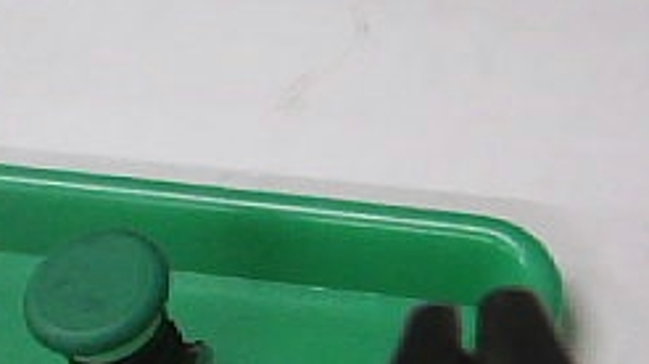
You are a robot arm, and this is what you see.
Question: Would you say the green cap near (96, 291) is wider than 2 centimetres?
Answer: Yep

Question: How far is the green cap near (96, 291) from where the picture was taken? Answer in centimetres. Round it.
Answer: 35 centimetres

